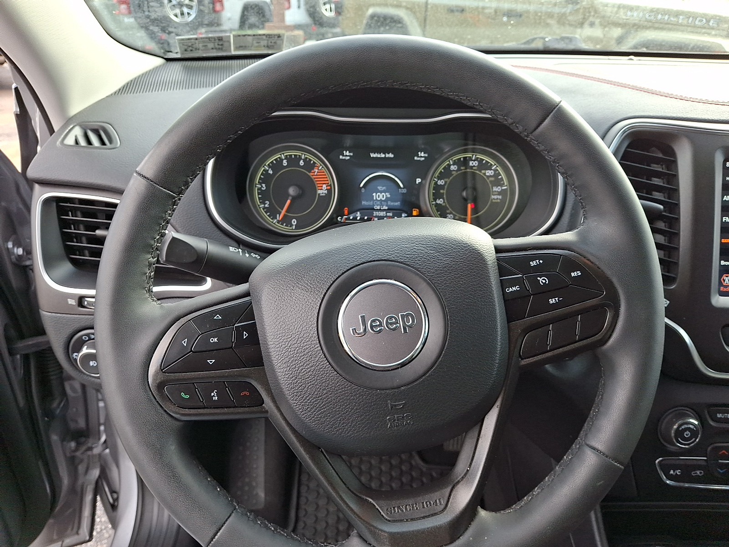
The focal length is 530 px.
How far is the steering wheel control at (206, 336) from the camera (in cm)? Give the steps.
Endpoints: (161, 365), (260, 347)
Real size ≈ 6.9 cm
Size in the image = √((260 − 161)² + (365 − 347)²) = 101 px
Distance from the camera = focal length × real size / size in the image = 530 × 6.9 / 101 = 36.2 cm
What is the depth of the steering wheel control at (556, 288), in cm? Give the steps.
Endpoints: (504, 305), (603, 287)
Real size ≈ 7.1 cm
Size in the image = √((603 − 504)² + (305 − 287)²) = 101 px
Distance from the camera = focal length × real size / size in the image = 530 × 7.1 / 101 = 37.3 cm
